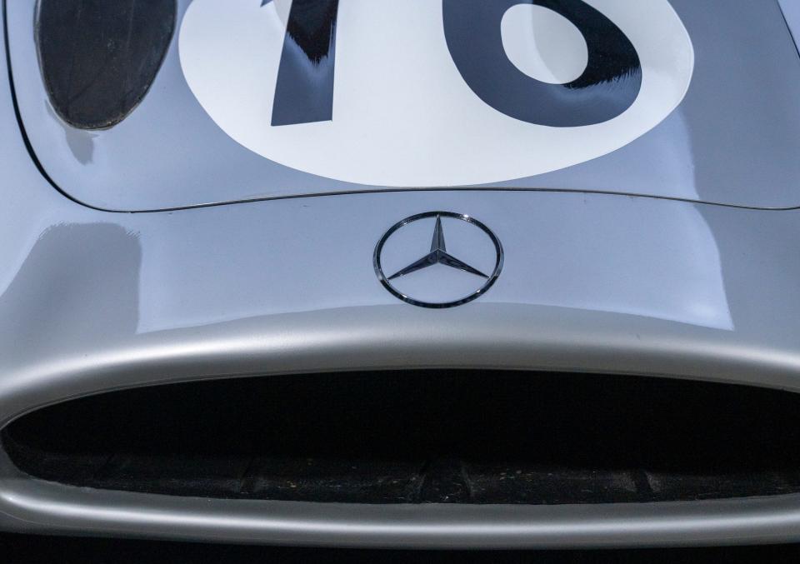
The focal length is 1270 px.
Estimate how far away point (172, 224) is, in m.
1.342
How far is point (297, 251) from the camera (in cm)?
130.4
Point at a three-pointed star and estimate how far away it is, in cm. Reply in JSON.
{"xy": [437, 257], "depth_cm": 129.5}
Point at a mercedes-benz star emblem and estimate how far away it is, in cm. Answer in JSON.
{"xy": [461, 262], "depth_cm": 128.9}
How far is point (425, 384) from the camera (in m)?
1.343
